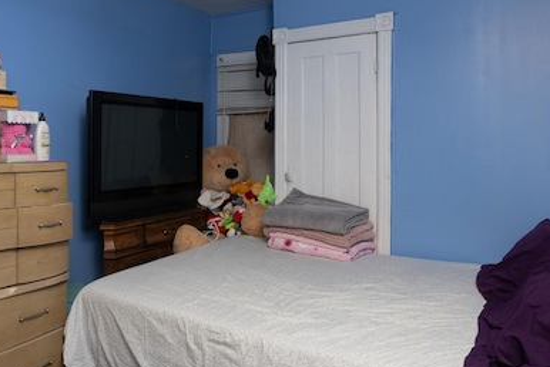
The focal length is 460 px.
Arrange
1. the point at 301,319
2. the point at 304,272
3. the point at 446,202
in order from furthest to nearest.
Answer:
1. the point at 446,202
2. the point at 304,272
3. the point at 301,319

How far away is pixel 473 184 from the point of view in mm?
2880

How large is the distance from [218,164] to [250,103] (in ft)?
2.09

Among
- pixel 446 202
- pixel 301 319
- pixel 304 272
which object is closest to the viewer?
pixel 301 319

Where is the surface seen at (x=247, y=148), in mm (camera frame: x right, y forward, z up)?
(-260, 4074, 309)

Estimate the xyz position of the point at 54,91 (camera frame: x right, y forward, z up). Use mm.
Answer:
(-1360, 2670, 568)

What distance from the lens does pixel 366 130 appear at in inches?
123

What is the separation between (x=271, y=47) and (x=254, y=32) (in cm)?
44

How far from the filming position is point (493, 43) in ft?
9.16

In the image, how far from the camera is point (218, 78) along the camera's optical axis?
4.13 metres

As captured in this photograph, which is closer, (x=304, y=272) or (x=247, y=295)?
(x=247, y=295)

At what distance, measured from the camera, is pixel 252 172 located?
158 inches

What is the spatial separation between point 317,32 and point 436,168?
1.20 m

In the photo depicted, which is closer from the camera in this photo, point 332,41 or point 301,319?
point 301,319

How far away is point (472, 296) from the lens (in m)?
2.13

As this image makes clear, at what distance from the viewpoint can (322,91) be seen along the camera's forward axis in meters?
3.23

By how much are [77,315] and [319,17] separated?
2.44m

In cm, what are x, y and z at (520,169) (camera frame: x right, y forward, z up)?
(133, 277, 8)

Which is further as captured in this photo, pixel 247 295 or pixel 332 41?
pixel 332 41

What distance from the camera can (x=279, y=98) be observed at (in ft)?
11.1

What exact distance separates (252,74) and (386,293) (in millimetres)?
2423

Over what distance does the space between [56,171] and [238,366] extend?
1259mm

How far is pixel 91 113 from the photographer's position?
8.48 ft
